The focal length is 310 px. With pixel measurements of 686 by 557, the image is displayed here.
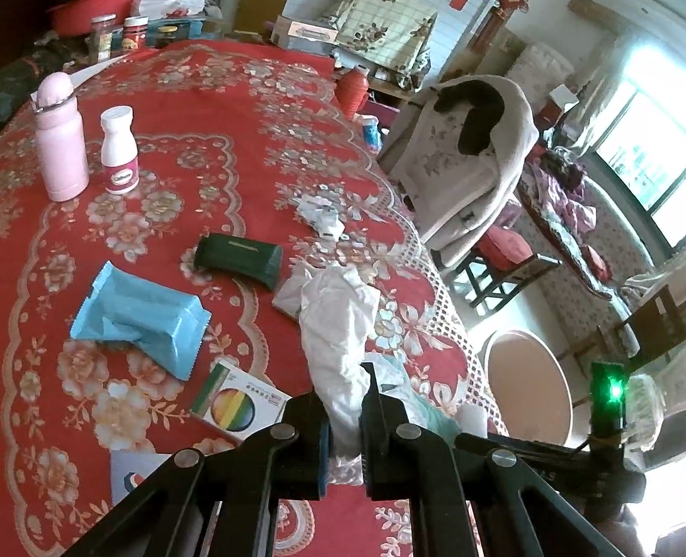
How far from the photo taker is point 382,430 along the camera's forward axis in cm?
8.0

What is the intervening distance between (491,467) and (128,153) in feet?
1.348

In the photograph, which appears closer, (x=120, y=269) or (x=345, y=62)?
(x=120, y=269)

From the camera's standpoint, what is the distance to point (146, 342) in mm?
216

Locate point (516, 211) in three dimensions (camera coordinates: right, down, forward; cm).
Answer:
(112.2, -45.1, 175.6)

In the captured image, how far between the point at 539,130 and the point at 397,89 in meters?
1.514

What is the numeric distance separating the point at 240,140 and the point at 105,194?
237 millimetres

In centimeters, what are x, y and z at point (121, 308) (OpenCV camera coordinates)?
(-18.6, 2.2, 21.2)

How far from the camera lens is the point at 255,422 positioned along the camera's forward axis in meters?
0.198

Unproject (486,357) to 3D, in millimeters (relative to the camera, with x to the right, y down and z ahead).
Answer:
(225, 121, 437)

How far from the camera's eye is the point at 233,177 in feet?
1.291

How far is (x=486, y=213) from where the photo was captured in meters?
0.769

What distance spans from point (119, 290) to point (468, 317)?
157.7 centimetres

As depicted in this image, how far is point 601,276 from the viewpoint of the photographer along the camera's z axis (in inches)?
70.38

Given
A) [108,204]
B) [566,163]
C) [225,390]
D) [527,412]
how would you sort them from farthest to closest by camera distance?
[566,163], [527,412], [108,204], [225,390]

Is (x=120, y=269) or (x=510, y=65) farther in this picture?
(x=510, y=65)

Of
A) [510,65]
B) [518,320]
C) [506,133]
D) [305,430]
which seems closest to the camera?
[305,430]

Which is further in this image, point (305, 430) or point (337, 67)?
point (337, 67)

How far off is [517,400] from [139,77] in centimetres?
115.0

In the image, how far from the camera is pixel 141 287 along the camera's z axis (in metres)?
0.240

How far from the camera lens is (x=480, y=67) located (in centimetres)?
261.1

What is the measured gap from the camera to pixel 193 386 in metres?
0.223

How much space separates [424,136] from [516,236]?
3.070 ft
